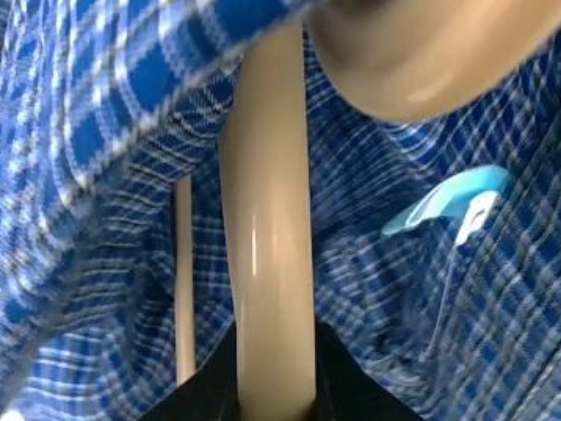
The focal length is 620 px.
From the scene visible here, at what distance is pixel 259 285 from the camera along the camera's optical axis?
0.101 m

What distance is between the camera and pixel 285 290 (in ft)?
0.330

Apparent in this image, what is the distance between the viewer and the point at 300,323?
10.0cm

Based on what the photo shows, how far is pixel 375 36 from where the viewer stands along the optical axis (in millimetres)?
68

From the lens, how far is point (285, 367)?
0.098 m

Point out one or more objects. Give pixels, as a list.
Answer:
- shirt (91, 97)

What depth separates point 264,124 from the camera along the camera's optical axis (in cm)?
10.7

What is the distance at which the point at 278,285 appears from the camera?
0.101 m

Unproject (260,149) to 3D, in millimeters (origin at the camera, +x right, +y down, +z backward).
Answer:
(-4, -10, -106)

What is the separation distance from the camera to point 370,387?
3.93 inches
